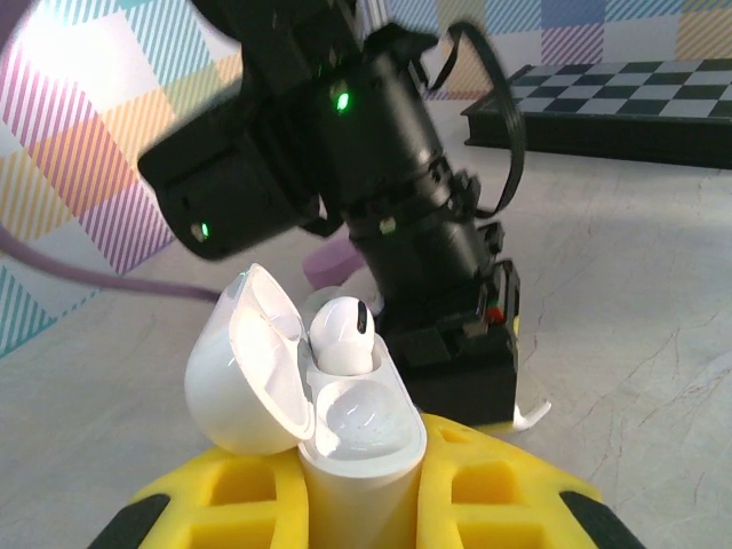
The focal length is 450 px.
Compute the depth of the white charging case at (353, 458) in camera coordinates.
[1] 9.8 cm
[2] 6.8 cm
2
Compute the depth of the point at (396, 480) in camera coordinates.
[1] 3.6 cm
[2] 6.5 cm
2
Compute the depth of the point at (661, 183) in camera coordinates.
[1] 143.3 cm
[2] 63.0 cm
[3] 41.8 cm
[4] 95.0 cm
3
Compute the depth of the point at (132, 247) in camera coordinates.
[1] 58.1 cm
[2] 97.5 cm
1
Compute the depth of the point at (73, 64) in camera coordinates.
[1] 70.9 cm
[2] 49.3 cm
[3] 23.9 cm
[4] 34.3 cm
2
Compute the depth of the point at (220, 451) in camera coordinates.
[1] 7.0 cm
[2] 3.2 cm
1
